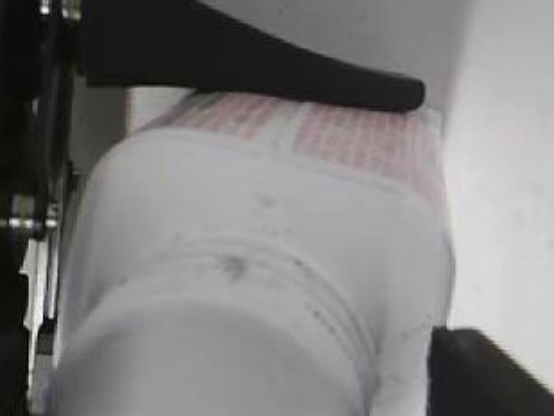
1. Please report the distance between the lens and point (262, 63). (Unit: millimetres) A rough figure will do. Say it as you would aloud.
One hundred sixty millimetres
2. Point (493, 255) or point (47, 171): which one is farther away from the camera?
Point (493, 255)
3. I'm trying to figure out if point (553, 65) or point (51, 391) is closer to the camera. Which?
Point (51, 391)
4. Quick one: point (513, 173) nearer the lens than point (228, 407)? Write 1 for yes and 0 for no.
0
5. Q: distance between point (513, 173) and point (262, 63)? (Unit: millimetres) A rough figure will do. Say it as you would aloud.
Seventy-eight millimetres
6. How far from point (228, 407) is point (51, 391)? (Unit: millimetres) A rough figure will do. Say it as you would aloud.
Twenty-two millimetres
